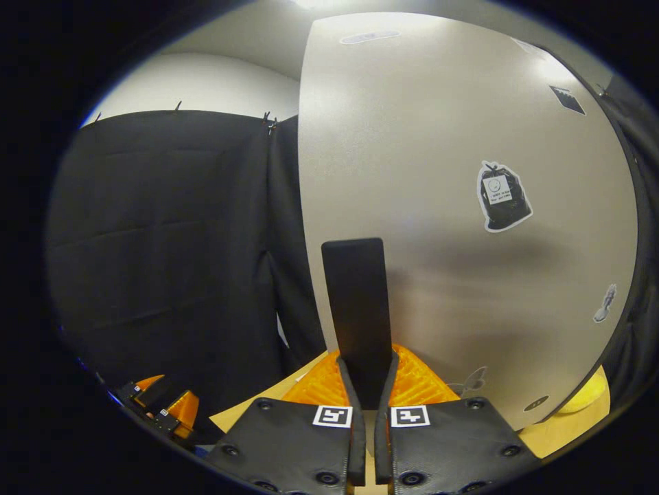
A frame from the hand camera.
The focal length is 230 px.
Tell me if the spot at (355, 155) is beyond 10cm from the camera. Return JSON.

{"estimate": true}

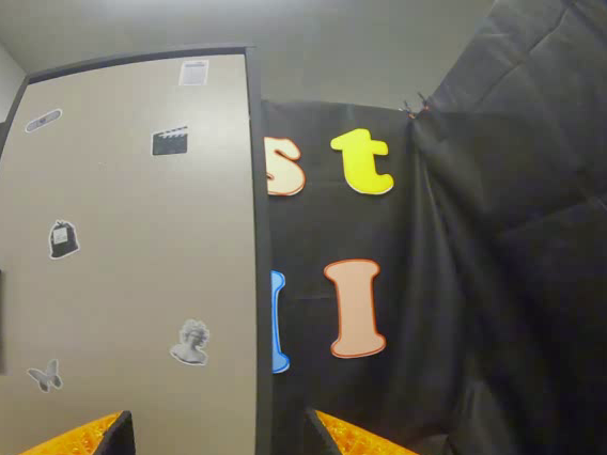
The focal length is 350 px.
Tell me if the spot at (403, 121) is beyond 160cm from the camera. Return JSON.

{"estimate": false}

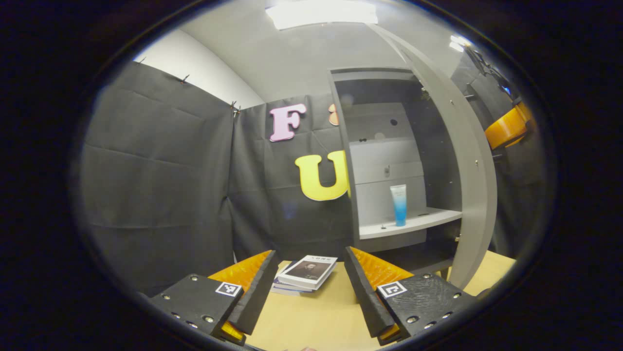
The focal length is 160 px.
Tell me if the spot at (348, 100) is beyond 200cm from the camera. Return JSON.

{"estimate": false}

